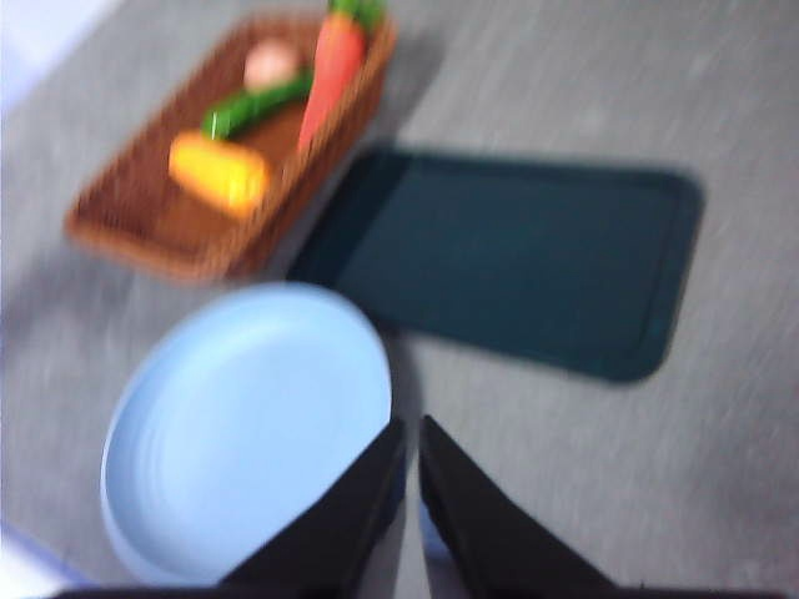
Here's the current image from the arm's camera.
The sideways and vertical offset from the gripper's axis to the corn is 15.5 centimetres left and 0.1 centimetres up.
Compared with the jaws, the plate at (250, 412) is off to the left.
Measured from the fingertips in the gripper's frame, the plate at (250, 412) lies 11.0 centimetres left, 14.2 centimetres down and 22.8 centimetres forward.
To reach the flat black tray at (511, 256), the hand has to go right.
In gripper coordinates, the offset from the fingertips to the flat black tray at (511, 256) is 6.8 centimetres right, 3.9 centimetres down and 26.0 centimetres forward.
